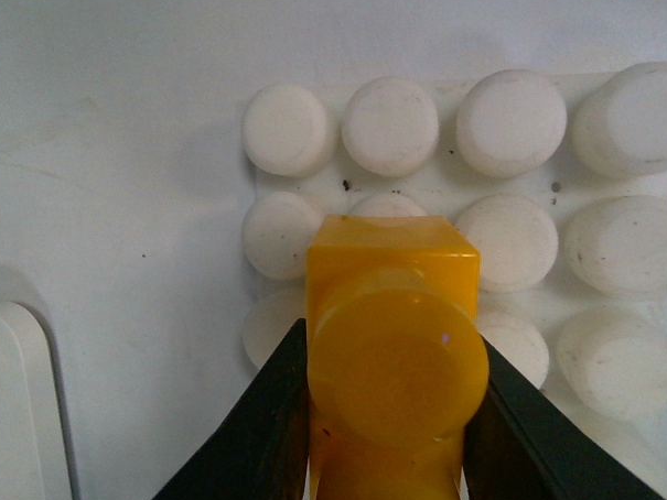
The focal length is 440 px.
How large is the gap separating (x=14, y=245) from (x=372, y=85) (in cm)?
16.1

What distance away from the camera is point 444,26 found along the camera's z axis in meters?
0.136

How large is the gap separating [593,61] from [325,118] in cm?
8.0

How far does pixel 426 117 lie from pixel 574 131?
42 mm

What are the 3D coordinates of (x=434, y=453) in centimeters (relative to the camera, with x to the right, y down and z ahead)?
(1.8, 3.5, 7.5)

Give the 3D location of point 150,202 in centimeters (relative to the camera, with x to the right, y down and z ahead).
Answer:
(-6.8, -1.8, 16.4)

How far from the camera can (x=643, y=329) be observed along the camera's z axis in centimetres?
11.3

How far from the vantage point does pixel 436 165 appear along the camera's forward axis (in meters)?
0.134

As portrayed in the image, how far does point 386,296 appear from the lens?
0.065 m

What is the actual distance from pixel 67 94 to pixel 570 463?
0.632 ft

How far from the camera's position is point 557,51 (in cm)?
12.9

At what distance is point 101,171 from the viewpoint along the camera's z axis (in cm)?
16.7

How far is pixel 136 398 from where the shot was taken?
7.01 inches

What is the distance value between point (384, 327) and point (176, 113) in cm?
12.7

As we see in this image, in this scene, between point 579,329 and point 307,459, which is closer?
point 307,459

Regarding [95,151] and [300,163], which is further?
[95,151]

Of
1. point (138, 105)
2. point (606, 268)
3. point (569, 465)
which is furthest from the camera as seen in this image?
point (138, 105)

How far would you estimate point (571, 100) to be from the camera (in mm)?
122

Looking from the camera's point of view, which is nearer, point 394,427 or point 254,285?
point 394,427

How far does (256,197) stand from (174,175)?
1.34 inches

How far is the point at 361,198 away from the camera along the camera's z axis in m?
0.139

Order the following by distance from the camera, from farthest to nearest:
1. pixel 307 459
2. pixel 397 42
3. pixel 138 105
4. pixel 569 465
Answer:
pixel 138 105, pixel 397 42, pixel 307 459, pixel 569 465

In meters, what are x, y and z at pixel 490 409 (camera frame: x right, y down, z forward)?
(0.027, 0.027, 0.074)
